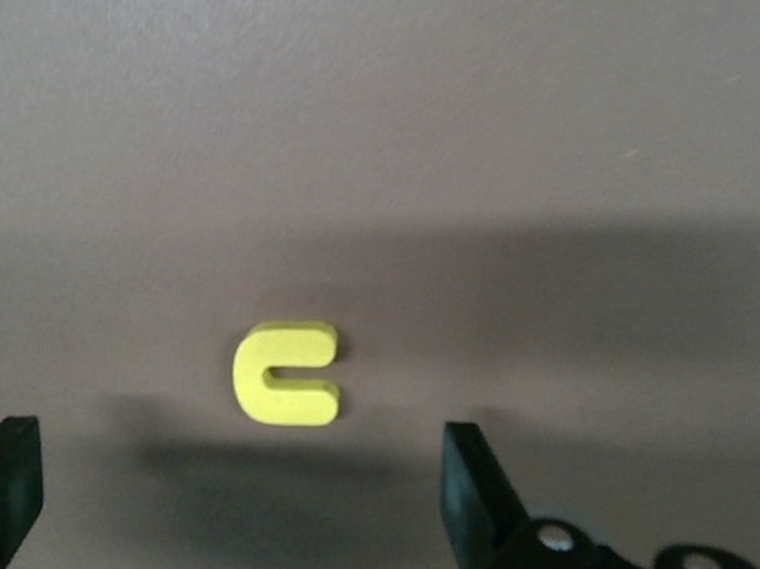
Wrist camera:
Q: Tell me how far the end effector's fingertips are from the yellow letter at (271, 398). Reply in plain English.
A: Looks like 0.4 inches.
